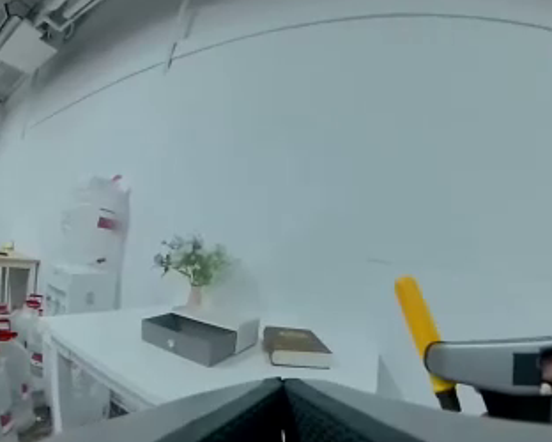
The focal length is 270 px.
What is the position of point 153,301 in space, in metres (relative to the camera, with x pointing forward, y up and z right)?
(1.225, -0.393, -0.614)

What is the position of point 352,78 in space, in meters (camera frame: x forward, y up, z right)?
(1.015, 0.589, 0.310)

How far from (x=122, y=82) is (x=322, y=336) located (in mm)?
2068

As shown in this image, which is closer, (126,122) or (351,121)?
(351,121)

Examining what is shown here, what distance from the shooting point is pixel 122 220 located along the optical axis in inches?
54.73

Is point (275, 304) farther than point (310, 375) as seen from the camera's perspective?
Yes

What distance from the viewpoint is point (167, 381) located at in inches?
17.76

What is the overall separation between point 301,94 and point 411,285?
1078 millimetres

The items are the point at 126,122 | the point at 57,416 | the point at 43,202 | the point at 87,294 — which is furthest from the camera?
the point at 43,202

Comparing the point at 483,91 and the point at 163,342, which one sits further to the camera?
the point at 483,91

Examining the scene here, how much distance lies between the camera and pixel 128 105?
1597 mm

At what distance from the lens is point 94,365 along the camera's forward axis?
18.47 inches

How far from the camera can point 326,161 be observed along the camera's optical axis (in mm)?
999

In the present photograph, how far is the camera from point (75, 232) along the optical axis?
1.180 metres

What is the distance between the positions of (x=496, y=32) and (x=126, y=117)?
2.026 m

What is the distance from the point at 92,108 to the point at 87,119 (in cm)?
9.3

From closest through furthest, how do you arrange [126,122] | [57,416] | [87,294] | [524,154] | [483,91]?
[57,416] < [524,154] < [483,91] < [87,294] < [126,122]

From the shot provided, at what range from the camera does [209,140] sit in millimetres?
1244

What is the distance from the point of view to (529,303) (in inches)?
25.25

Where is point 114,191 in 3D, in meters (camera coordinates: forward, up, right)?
(1.346, 0.172, -0.885)

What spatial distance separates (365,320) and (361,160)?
1.891 ft

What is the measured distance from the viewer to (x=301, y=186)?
1021 millimetres

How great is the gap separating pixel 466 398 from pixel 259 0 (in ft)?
6.954
